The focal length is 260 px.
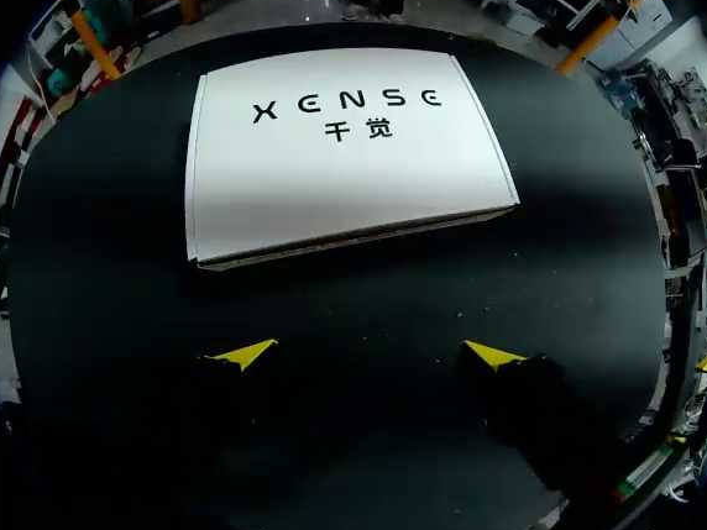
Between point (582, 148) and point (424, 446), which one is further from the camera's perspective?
point (582, 148)

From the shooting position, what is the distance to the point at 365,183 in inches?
4.98

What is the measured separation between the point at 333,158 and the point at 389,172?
0.099 ft

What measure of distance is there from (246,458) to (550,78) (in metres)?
0.564

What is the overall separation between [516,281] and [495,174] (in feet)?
0.301

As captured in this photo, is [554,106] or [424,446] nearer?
[424,446]

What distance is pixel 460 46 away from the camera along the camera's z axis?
0.206 metres

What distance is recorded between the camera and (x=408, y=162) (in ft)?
0.425

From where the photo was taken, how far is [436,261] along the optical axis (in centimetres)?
17.3

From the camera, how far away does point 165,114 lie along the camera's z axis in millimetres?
163

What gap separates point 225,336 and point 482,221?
0.661 feet

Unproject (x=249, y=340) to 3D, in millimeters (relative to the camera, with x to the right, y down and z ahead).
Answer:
(-68, 49, 155)

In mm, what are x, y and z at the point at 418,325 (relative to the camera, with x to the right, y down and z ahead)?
(43, 41, 167)

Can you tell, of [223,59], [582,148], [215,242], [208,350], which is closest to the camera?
[215,242]

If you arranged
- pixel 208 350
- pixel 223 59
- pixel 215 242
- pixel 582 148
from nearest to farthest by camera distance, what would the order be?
pixel 215 242 < pixel 208 350 < pixel 223 59 < pixel 582 148

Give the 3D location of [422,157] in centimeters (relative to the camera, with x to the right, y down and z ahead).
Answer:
(3.7, -5.9, 13.1)

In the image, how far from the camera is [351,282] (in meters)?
0.166

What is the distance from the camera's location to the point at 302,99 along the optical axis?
12.7 cm

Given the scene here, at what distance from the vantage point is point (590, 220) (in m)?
0.199

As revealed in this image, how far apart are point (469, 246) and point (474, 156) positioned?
0.068 metres

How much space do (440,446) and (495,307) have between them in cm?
11.9

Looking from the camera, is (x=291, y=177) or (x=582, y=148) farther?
(x=582, y=148)

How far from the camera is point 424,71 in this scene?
13.8 cm
